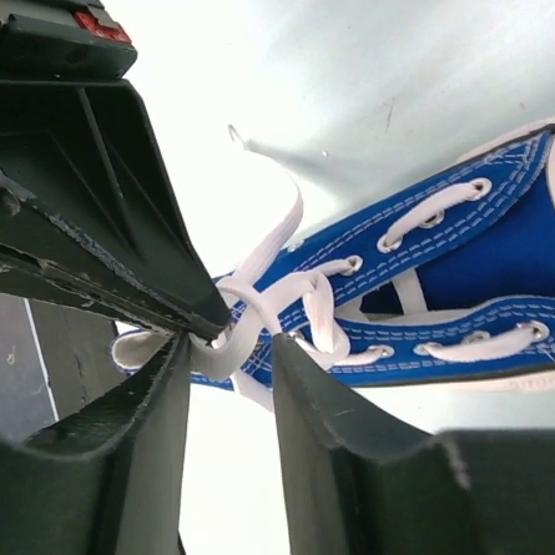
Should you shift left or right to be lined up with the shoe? Right.
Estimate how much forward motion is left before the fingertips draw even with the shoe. 2.4 centimeters.
